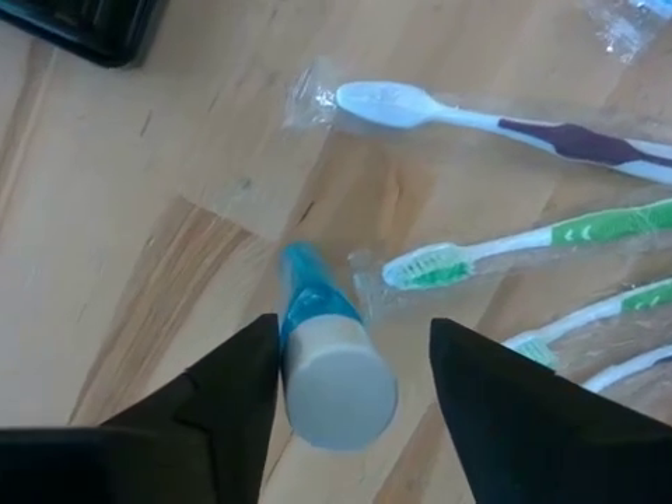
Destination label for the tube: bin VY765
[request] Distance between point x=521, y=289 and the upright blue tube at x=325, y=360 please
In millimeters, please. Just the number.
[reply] 159
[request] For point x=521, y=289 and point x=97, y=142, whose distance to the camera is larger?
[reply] point x=521, y=289
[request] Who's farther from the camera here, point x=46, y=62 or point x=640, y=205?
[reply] point x=640, y=205
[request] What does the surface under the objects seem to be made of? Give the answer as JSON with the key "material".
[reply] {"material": "wood"}
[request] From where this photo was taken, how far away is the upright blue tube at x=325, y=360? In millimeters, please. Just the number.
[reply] 90
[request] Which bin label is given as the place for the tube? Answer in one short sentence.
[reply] The tube should go to bin VY765.
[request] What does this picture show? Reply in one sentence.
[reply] A blue tube with a white cap stands between two dark gripper fingers on a wooden surface, with several toothbrushes in clear wrappers to the right and part of a black object in the top left corner.
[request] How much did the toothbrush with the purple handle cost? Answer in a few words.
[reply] Can't tell from the photo.
